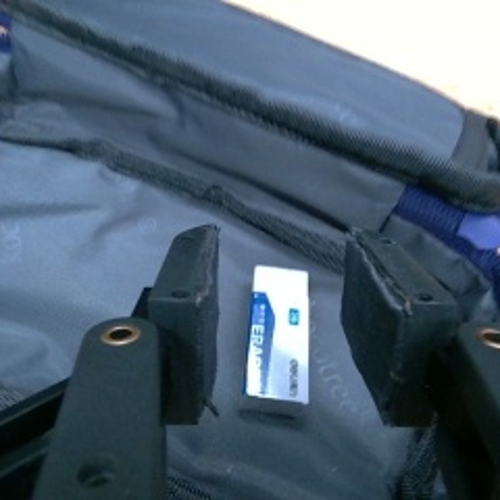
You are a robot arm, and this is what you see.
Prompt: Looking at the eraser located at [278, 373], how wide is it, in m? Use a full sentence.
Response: The width of the eraser located at [278, 373] is 0.017 metres.

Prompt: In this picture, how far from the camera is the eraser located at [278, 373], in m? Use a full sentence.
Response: Measured from the camera, the eraser located at [278, 373] is 0.127 metres away.

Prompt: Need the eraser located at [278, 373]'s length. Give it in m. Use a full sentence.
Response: Lengthwise, the eraser located at [278, 373] comes in at around 0.045 metres.

